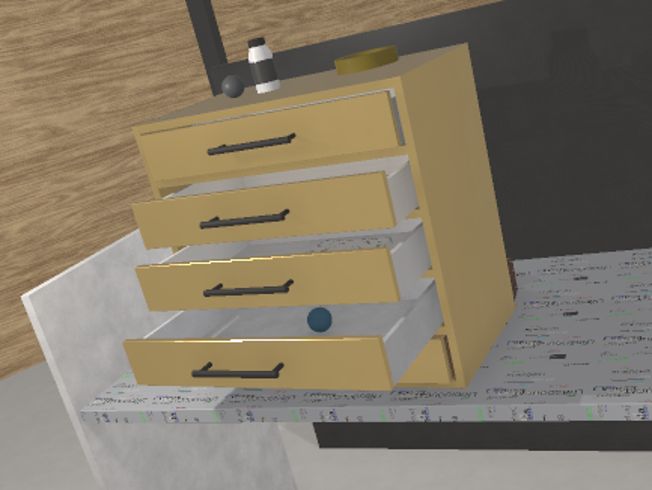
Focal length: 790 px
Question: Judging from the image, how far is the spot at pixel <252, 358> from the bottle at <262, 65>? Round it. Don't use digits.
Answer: Fifty-two centimetres

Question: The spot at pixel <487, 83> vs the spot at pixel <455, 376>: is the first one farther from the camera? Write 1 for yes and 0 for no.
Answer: 1

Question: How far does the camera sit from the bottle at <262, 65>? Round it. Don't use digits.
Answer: One hundred forty centimetres

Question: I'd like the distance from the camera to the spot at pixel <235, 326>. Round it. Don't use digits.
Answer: One hundred forty-seven centimetres

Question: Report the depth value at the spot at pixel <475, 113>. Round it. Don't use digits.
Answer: One hundred thirty-nine centimetres

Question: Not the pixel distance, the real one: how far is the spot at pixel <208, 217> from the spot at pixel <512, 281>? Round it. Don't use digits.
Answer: Sixty-three centimetres

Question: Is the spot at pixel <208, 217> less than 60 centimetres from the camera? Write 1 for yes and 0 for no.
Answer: 0

